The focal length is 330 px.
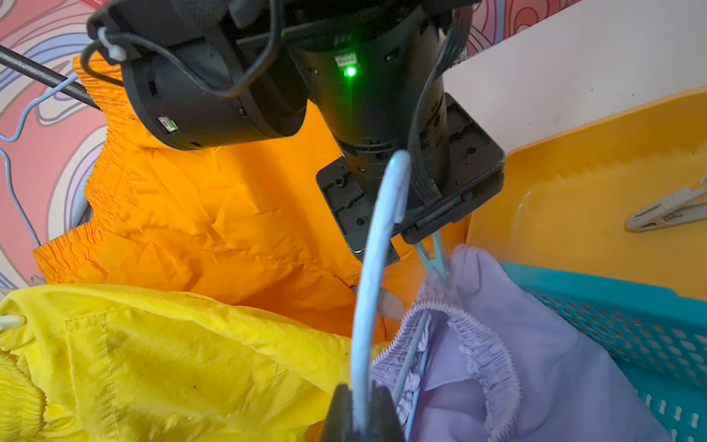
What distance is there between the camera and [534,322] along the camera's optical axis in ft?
0.856

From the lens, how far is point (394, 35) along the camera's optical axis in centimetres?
10.2

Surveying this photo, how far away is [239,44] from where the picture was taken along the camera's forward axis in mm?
117

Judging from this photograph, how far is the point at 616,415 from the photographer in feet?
0.753

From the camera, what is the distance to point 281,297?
0.448 meters

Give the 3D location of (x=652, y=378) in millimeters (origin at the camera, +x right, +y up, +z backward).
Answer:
(231, -114, -259)

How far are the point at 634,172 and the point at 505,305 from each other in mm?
200

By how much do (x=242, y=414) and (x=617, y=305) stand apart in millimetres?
366

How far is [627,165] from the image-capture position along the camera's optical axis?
1.103 feet

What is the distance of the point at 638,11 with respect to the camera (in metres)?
0.399

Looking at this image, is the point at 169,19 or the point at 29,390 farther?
the point at 29,390

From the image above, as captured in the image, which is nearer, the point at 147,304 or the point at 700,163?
the point at 147,304

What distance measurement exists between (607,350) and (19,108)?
0.855 m

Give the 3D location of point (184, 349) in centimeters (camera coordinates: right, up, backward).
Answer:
(-14.9, -10.6, -29.8)

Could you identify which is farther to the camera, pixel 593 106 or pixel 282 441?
pixel 282 441

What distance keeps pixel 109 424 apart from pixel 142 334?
0.075 m

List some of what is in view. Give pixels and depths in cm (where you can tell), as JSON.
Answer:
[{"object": "grey clothespin", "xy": [671, 213], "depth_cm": 28.5}, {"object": "pale blue hanger", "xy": [381, 252]}]

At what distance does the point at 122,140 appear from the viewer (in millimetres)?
325
